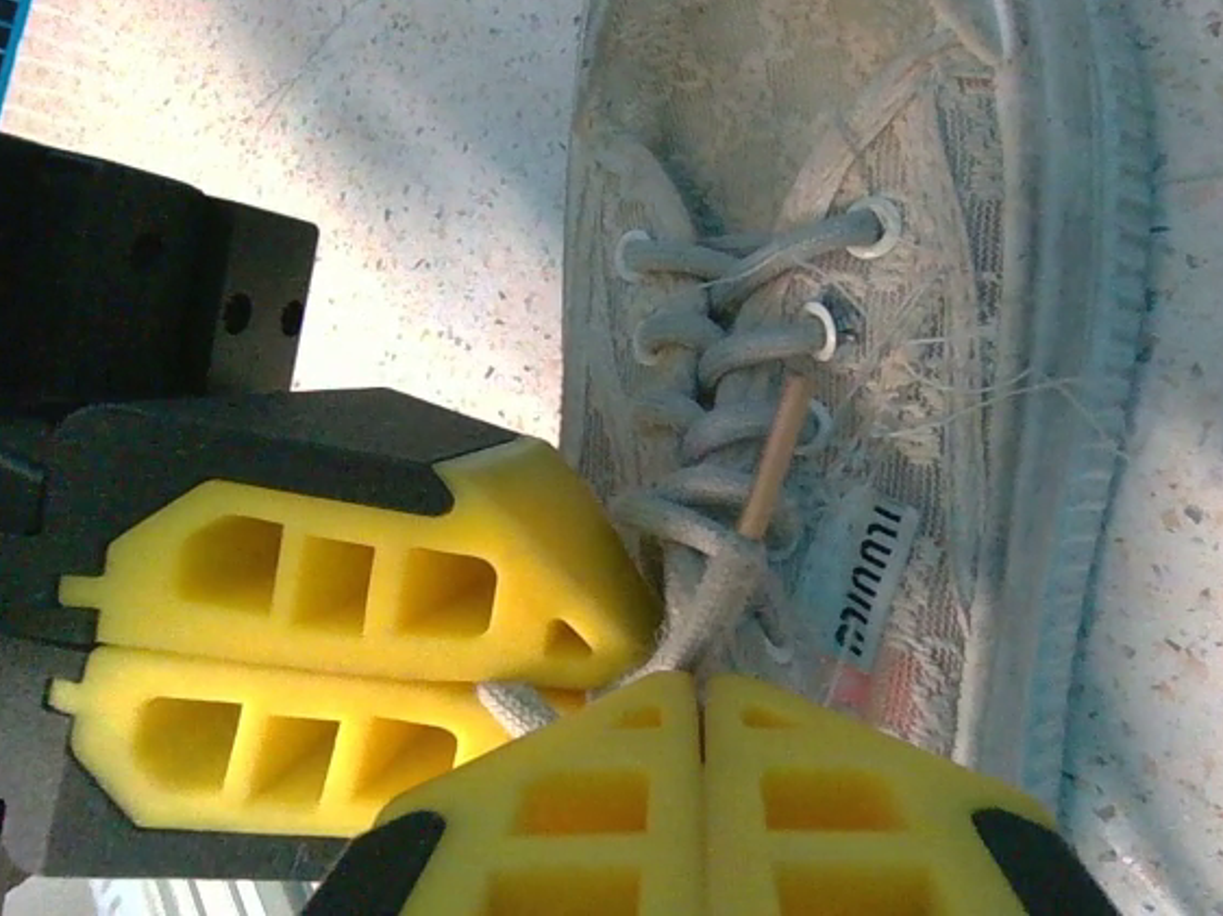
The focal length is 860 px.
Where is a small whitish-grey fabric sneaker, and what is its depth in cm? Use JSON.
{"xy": [860, 155], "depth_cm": 12.4}
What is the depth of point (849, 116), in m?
0.12
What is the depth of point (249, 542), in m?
0.10
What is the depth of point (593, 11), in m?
0.15
